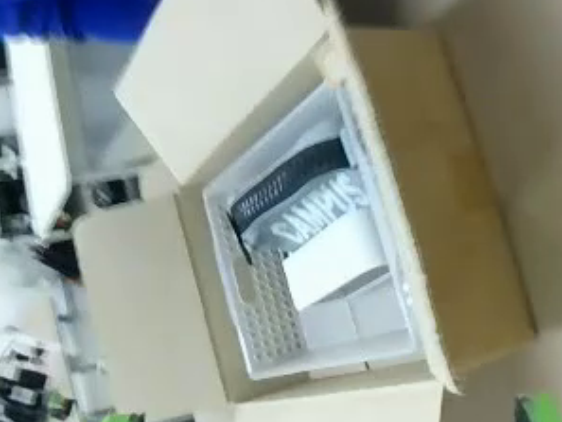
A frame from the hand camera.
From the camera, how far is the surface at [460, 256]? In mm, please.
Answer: 447 millimeters
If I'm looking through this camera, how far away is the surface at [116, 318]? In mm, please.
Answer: 737 millimeters
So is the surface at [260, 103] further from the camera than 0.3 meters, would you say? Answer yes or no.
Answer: Yes
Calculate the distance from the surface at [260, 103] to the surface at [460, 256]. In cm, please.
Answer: 21.7 centimeters
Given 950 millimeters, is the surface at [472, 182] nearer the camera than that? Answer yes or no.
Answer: Yes
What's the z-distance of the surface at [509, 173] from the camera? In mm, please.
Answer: 467 millimeters
